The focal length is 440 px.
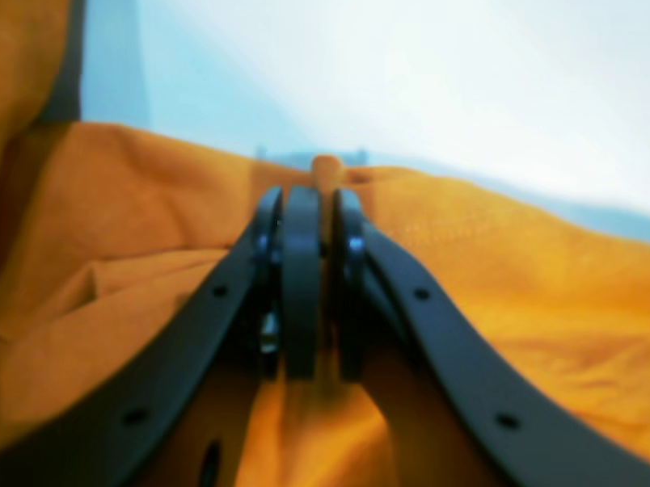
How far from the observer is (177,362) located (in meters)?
0.066

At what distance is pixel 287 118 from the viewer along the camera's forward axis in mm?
132

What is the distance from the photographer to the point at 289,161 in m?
0.135

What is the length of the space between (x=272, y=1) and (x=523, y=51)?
69 millimetres

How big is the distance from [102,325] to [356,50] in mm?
105

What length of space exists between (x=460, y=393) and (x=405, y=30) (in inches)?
3.97

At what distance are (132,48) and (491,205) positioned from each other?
11.3cm

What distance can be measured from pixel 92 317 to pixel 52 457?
0.263ft

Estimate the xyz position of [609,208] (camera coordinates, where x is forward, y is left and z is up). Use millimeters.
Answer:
(132, -84, 10)

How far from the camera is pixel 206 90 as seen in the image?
0.132 metres

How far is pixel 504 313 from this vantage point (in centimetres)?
13.0

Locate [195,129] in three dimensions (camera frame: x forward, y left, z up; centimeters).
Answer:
(13.2, 3.9, 3.4)

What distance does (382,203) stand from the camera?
0.129 m

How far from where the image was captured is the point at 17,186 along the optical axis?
0.124 metres

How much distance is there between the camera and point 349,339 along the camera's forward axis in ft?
0.308

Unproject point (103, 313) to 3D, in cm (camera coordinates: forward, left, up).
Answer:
(12.3, 6.2, -2.0)

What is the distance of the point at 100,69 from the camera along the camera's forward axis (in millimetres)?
131
